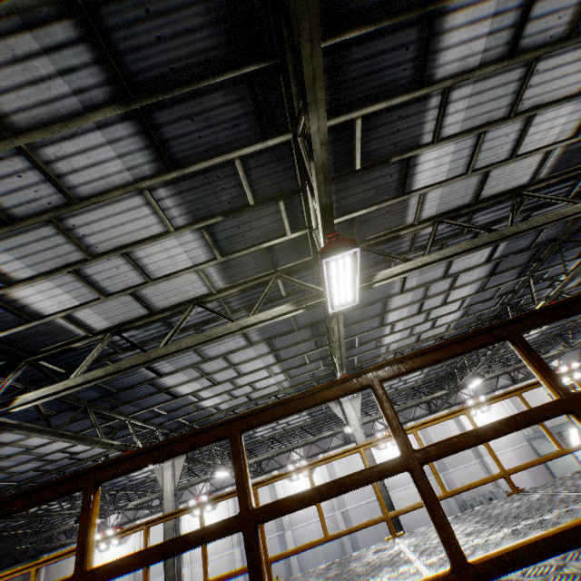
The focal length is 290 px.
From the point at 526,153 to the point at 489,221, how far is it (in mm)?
1880

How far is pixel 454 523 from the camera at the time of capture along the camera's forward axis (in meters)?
4.01

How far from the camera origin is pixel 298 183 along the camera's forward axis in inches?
195

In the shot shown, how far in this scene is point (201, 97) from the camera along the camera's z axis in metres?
3.62

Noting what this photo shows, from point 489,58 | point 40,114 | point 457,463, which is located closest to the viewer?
point 40,114

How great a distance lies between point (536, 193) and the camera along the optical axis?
21.0ft

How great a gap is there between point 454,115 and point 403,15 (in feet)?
6.30

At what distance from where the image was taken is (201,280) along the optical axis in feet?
20.1

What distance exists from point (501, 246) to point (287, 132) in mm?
7630

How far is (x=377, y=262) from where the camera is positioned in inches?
288

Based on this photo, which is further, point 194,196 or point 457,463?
point 457,463

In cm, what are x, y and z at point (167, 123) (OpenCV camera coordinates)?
(-158, -215, 373)

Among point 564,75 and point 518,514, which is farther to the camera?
point 564,75

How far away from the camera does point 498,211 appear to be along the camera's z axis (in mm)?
7145

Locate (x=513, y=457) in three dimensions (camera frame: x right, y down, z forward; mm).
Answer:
(16842, 12589, 21953)

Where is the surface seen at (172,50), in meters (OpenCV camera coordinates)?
(-1.31, -2.65, 3.21)

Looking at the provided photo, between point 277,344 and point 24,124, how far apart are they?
7.47 m

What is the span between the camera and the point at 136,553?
1.65 m

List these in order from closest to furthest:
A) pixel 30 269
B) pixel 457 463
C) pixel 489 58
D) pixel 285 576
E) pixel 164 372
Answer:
pixel 489 58 → pixel 30 269 → pixel 164 372 → pixel 285 576 → pixel 457 463

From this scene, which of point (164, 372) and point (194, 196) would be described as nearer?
point (194, 196)

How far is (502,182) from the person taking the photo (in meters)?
6.39

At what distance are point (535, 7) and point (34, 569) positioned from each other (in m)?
11.6

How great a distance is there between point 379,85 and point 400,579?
5.70 m
